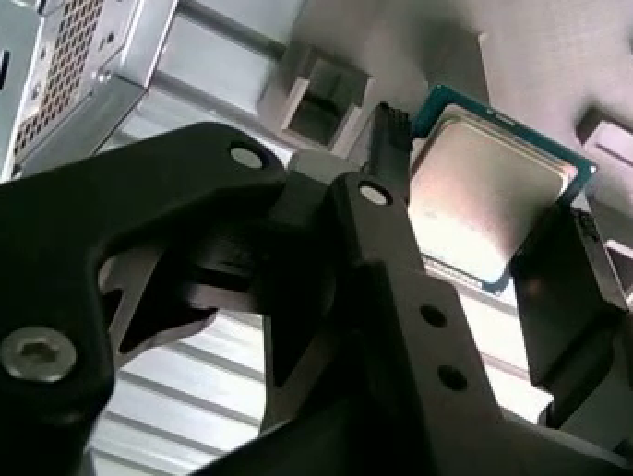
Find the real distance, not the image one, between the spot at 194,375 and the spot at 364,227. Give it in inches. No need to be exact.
15
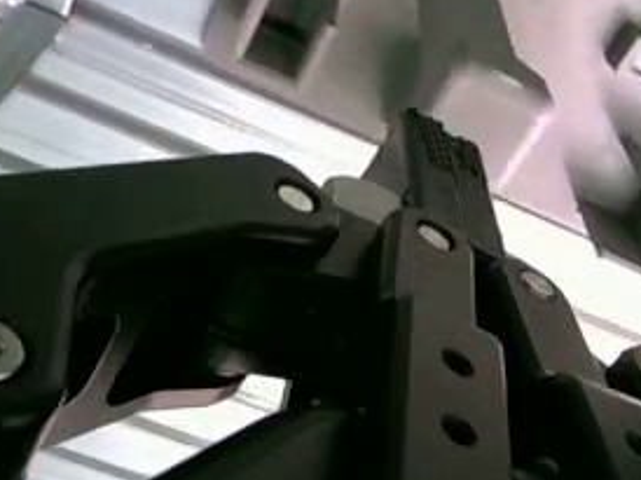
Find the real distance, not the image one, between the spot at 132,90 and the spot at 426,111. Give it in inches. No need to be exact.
8
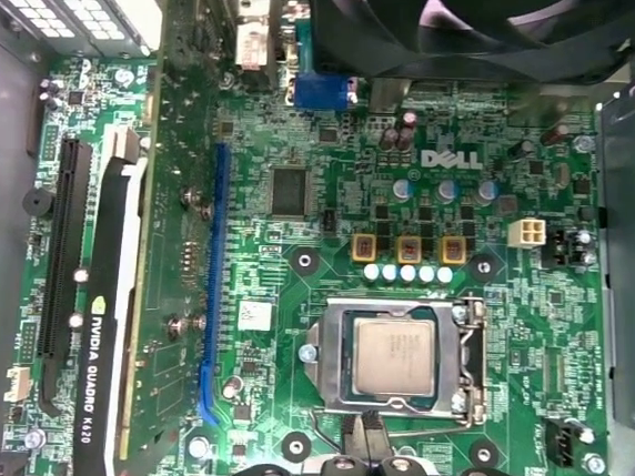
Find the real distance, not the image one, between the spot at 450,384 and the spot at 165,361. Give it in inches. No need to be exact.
4
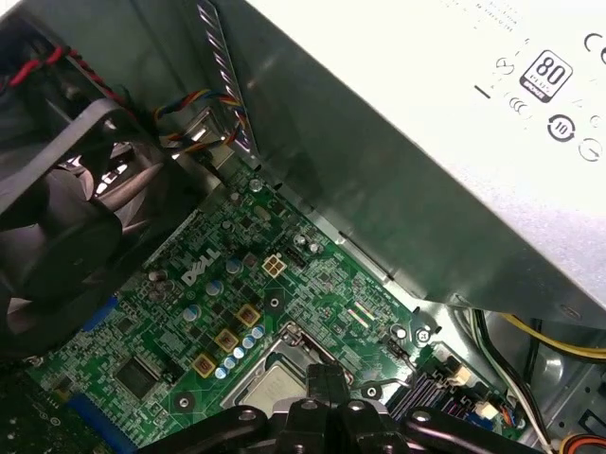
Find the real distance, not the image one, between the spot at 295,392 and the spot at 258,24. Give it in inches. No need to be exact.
7
